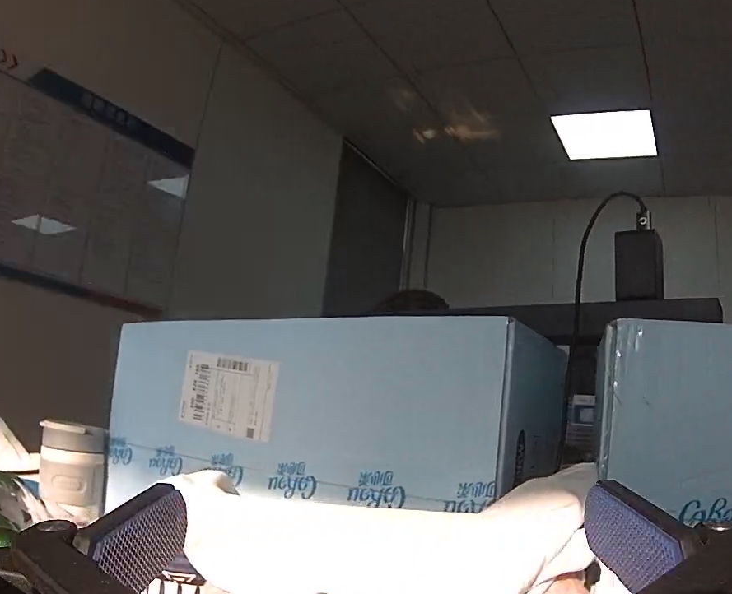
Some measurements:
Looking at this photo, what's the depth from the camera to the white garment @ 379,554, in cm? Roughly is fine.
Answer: 26
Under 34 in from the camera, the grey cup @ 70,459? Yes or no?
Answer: Yes.
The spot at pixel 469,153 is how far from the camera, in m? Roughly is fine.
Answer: 3.89
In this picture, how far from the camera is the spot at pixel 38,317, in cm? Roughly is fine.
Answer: 216
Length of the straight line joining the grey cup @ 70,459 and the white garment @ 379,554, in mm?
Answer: 495
